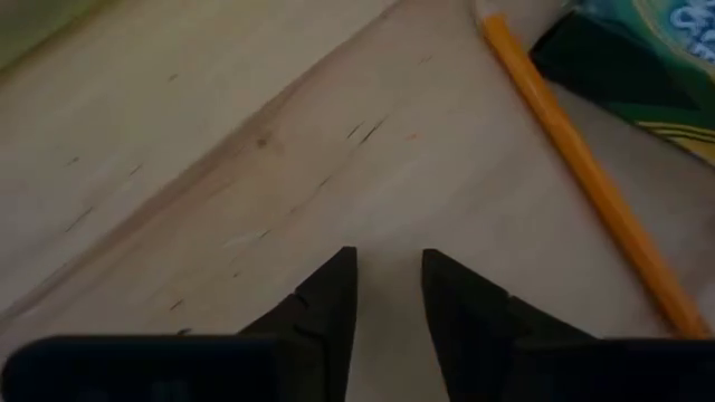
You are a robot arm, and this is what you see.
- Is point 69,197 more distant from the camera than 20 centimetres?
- nope
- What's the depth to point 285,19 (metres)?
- 0.120 metres
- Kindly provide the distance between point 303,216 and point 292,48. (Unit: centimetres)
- 5.6 centimetres
